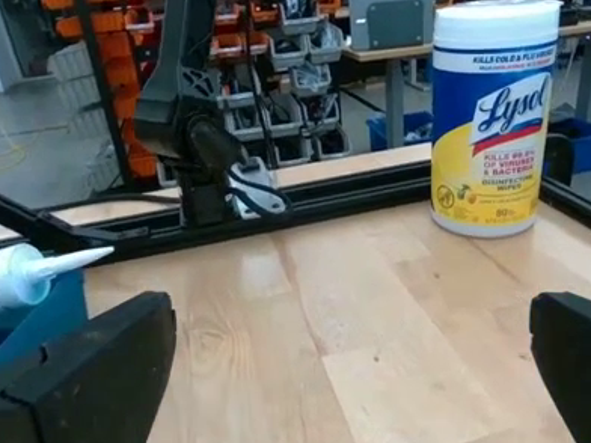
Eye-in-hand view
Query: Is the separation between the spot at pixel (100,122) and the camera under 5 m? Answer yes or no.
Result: Yes.
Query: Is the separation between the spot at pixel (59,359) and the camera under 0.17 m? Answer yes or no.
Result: Yes.
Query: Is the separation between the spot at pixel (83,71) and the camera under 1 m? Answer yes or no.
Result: No.
